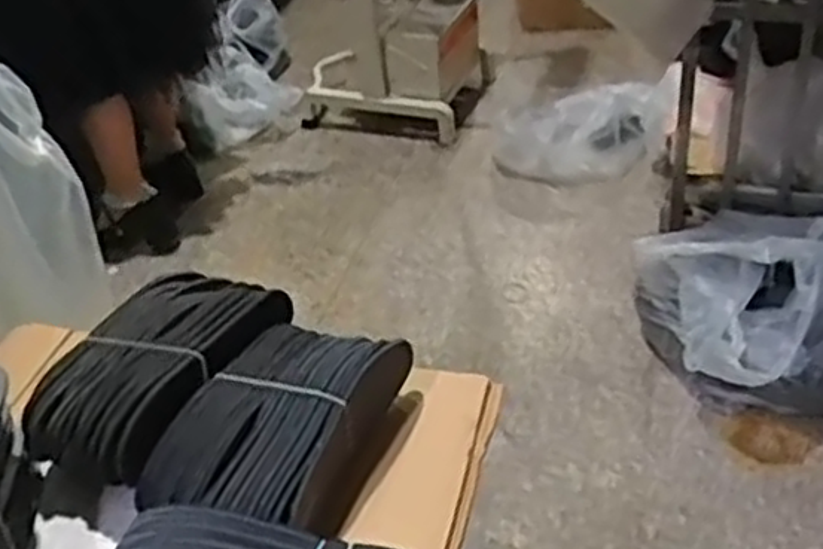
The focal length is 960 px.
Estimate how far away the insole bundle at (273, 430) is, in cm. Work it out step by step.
Endpoints: (138, 509), (410, 345)
Real size ~ 22.9 cm
Size in the image = sqrt((410 - 138)**2 + (509 - 345)**2) = 318 px
Depth = focal length * real size / size in the image = 960 * 22.9 / 318 = 69.1 cm
